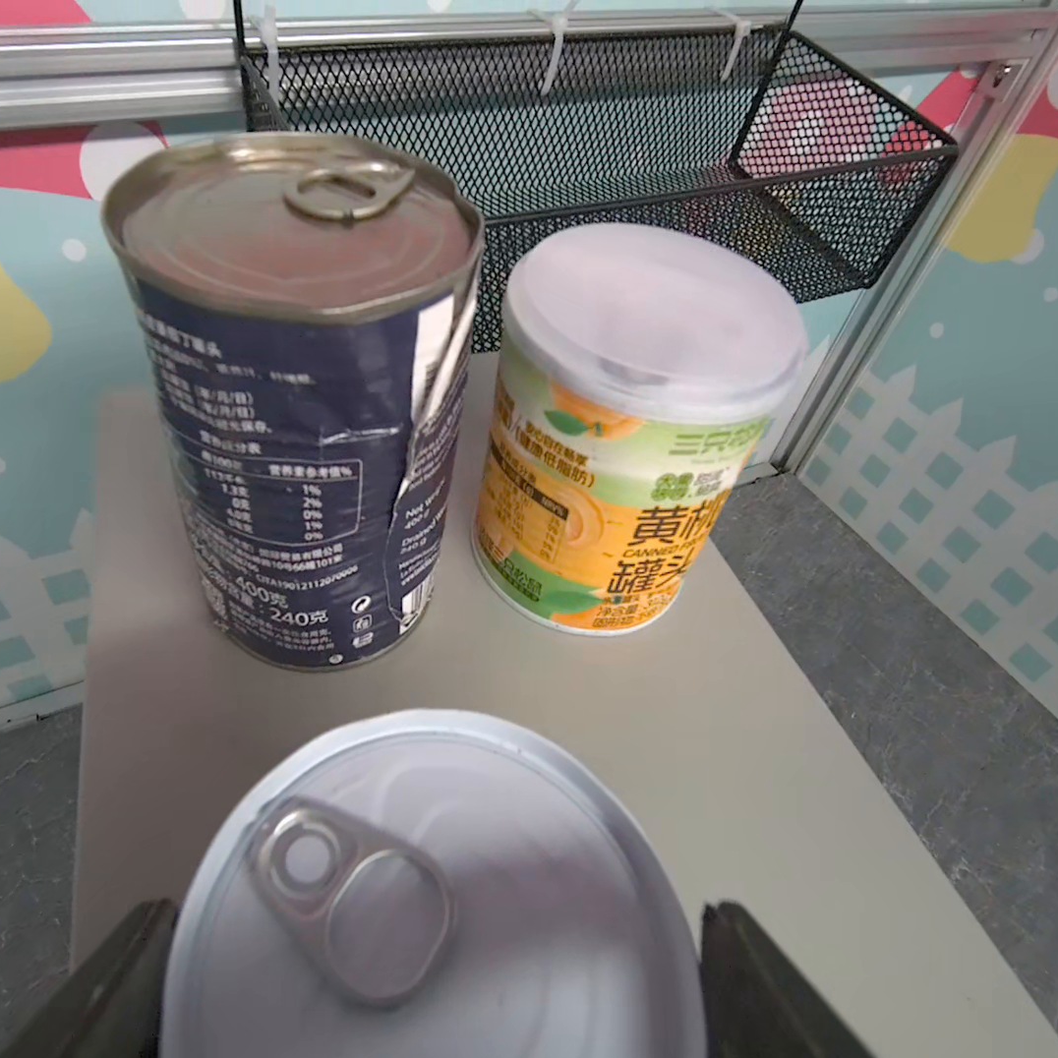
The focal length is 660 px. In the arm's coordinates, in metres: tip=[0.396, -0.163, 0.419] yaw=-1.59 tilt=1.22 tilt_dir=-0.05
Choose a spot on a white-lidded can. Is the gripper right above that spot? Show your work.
White-lidded can: pixel (436, 976)
Spot straight below the gripper: (432, 951)
Error right in the picture: about 0.000 m
Error up in the picture: about -0.004 m
Picture right, in the arm's axes = (cos(yaw), sin(yaw)) = (cos(-1.59), sin(-1.59)) = (-0.019, -1.000)
Picture up, in the arm's axes = (-sin(yaw), cos(yaw)) = (1.000, -0.019)
Move = error right * picture right + error up * picture up = 0.000 * (-0.019, -1.000) + (-0.004) * (1.000, -0.019) = (-0.004, 0.000) m
Target = tip + move = (0.396, -0.163) + (-0.004, 0.000) = (0.392, -0.163) m
Distance to move = sqrt((-0.004)^2 + 0.000^2) = 0.004 m
Lined up (within 0.02 m)? 0.004 < 0.02, so yes
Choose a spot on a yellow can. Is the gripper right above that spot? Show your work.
Yellow can: pixel (652, 358)
Spot straight below the gripper: (432, 951)
Error right in the picture: about 0.048 m
Error up in the picture: about 0.107 m
Picture right, in the arm's axes = (cos(yaw), sin(yaw)) = (cos(-1.59), sin(-1.59)) = (-0.019, -1.000)
Picture up, in the arm's axes = (-sin(yaw), cos(yaw)) = (1.000, -0.019)
Move = error right * picture right + error up * picture up = 0.048 * (-0.019, -1.000) + 0.107 * (1.000, -0.019) = (0.106, -0.050) m
Target = tip + move = (0.396, -0.163) + (0.106, -0.050) = (0.502, -0.213) m
Distance to move = sqrt(0.106^2 + (-0.050)^2) = 0.117 m
Lined up (within 0.02 m)? 0.117 >= 0.02, so no
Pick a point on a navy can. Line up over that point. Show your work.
Navy can: pixel (298, 248)
Spot straight below the gripper: (432, 951)
Error right in the picture: about -0.029 m
Error up in the picture: about 0.102 m
Picture right, in the arm's axes = (cos(yaw), sin(yaw)) = (cos(-1.59), sin(-1.59)) = (-0.019, -1.000)
Picture up, in the arm's axes = (-sin(yaw), cos(yaw)) = (1.000, -0.019)
Move = error right * picture right + error up * picture up = -0.029 * (-0.019, -1.000) + 0.102 * (1.000, -0.019) = (0.103, 0.027) m
Target = tip + move = (0.396, -0.163) + (0.103, 0.027) = (0.499, -0.136) m
Distance to move = sqrt(0.103^2 + 0.027^2) = 0.106 m
Lined up before moving (within 0.02 m)? 0.106 >= 0.02, so no
